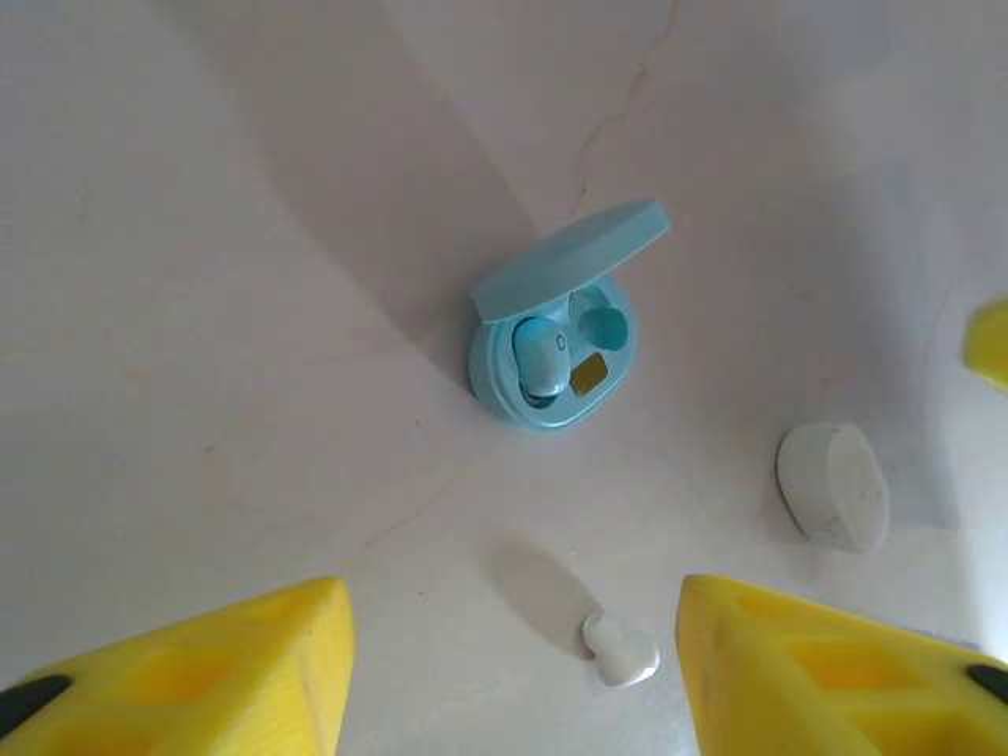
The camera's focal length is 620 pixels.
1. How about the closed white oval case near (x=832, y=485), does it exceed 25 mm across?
yes
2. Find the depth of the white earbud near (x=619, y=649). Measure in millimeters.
I'd estimate 188 mm.
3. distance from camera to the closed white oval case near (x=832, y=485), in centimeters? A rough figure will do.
Its depth is about 24 cm.
